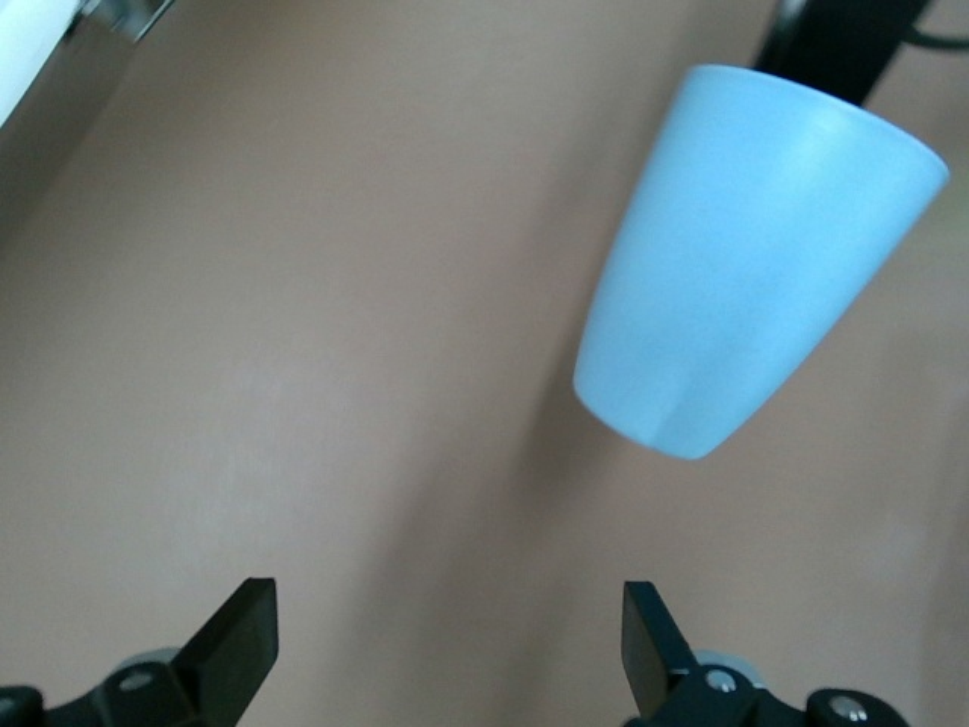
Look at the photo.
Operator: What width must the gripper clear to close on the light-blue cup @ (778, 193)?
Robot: 10.3 centimetres, roughly.
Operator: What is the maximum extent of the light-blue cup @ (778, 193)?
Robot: Maybe 16.0 centimetres.
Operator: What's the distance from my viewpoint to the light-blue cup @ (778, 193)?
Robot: 22.8 centimetres or so.
